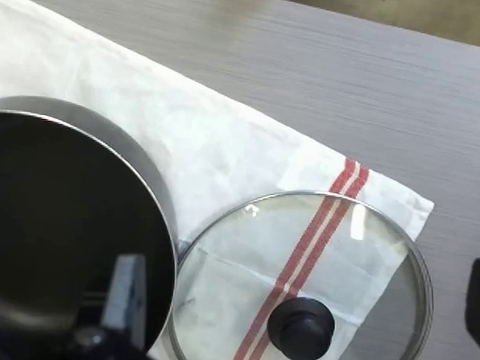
width of the dark round knob seen at <300, 323>, in inches? Number only.
Answer: 2.3
what is distance of the dark round knob seen at <300, 323> to the camera
(in inches) Number only.
Answer: 20.5
